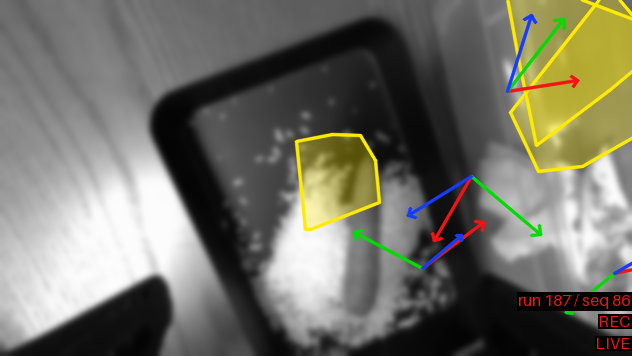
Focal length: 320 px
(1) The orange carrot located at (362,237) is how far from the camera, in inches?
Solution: It's about 10.1 inches away.
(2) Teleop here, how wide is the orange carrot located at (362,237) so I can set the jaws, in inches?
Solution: About 0.9 inches, judging by the image.
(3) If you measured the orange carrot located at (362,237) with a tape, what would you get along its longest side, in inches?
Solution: Looks like 5.0 inches.
